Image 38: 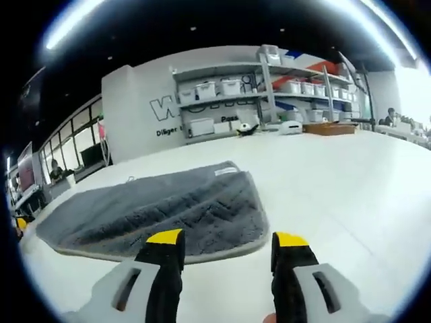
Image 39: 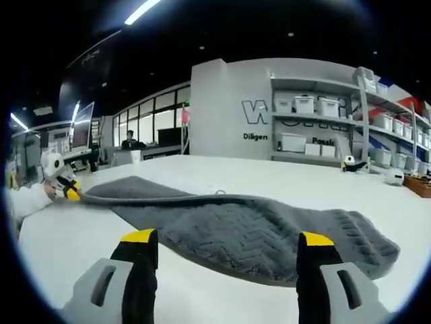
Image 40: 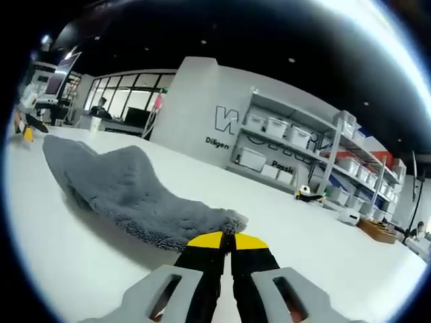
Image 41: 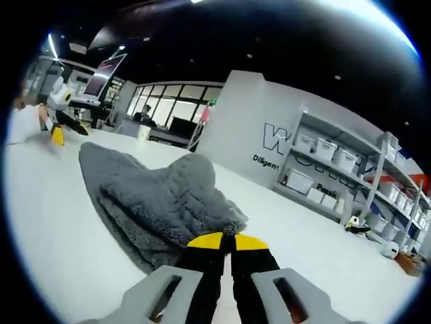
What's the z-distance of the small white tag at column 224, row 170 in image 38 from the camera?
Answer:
35 centimeters
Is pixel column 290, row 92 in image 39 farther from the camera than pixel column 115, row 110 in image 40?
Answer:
nope
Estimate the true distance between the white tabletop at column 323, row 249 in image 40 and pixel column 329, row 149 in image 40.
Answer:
279 centimeters
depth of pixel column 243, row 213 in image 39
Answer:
25 centimeters
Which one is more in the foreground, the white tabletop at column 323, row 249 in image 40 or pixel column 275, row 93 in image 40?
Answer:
the white tabletop at column 323, row 249 in image 40
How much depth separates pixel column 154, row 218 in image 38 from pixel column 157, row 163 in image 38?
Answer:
43 centimeters
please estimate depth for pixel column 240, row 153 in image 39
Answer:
271 centimeters
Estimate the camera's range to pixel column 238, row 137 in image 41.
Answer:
269 centimeters
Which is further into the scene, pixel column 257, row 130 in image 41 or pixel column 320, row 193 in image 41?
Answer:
pixel column 257, row 130 in image 41
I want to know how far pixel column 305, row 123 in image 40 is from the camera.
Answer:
220 centimeters
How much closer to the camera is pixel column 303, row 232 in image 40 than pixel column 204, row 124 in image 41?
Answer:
240 centimeters
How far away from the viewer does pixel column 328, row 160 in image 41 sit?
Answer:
150 centimeters
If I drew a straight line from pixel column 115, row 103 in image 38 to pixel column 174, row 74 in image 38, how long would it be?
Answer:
147 centimeters
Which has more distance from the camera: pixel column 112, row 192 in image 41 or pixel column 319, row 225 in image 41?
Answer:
pixel column 319, row 225 in image 41
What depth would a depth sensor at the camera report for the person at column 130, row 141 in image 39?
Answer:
260 centimeters
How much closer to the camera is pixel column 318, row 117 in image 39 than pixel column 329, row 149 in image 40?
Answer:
77 centimeters
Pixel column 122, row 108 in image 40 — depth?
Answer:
337 centimeters
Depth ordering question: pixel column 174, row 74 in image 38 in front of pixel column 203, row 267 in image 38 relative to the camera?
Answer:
nope
